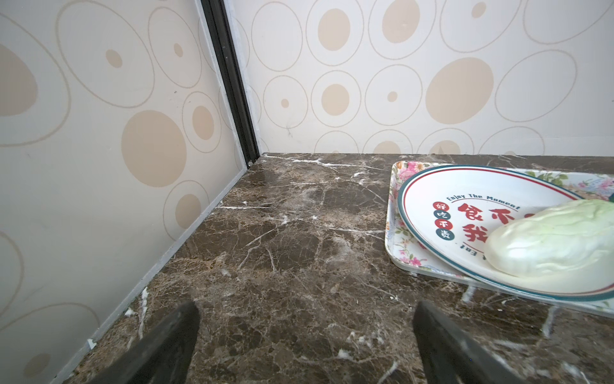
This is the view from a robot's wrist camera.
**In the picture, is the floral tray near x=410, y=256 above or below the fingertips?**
Above

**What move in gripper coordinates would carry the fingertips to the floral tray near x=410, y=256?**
11.4 centimeters to the right, then 7.1 centimeters down, then 11.1 centimeters forward

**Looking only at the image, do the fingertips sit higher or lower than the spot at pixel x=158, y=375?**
Higher

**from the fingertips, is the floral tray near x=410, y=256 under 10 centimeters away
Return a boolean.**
False

